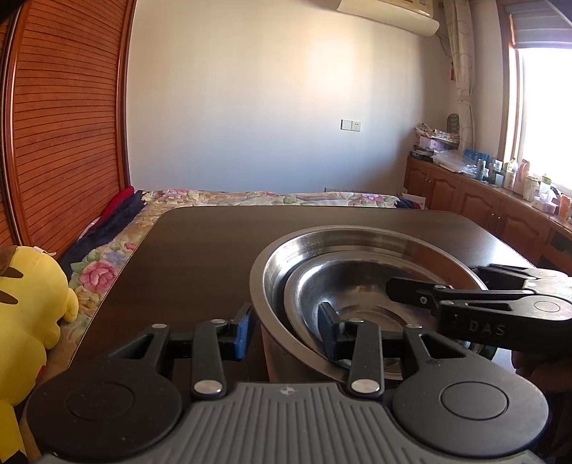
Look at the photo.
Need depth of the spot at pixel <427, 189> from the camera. Roughly 72.7 inches
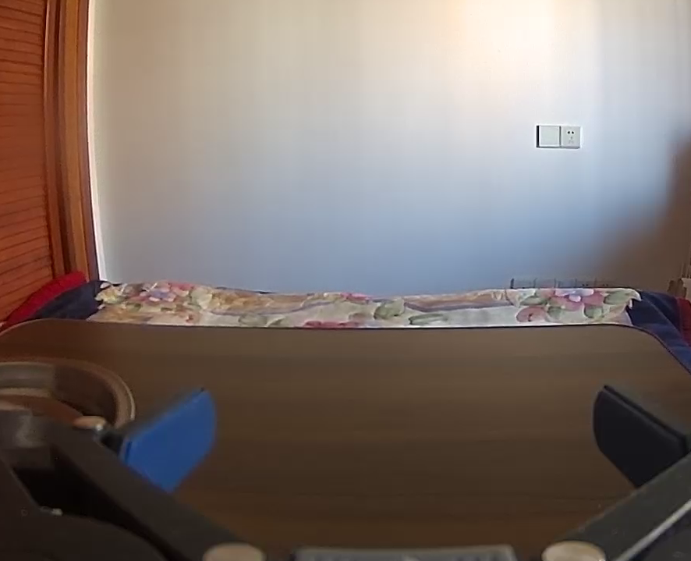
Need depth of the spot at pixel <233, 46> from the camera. Roughly 81.6 inches
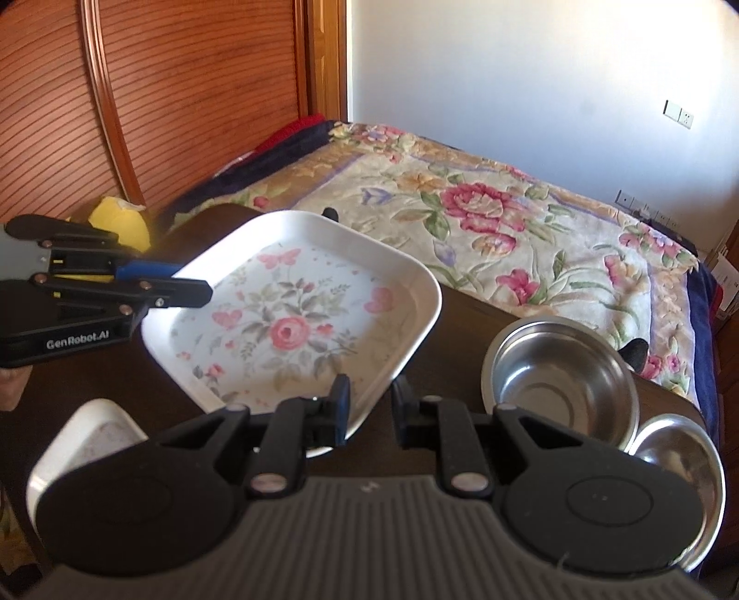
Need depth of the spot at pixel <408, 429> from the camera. Roughly 3.8 inches
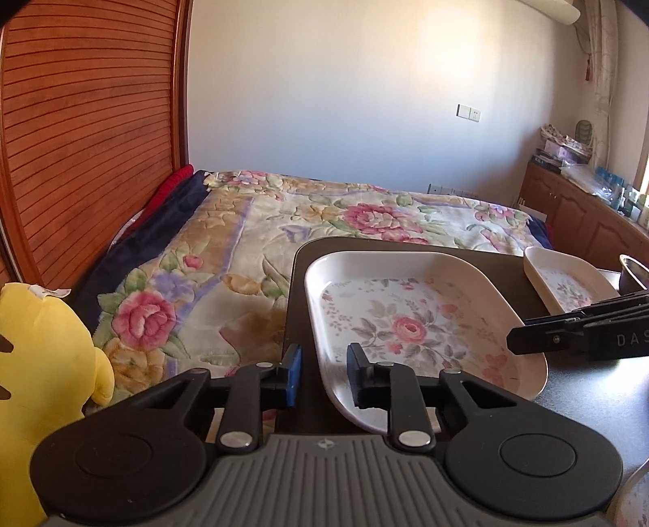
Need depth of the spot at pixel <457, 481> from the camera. Roughly 1.8 inches
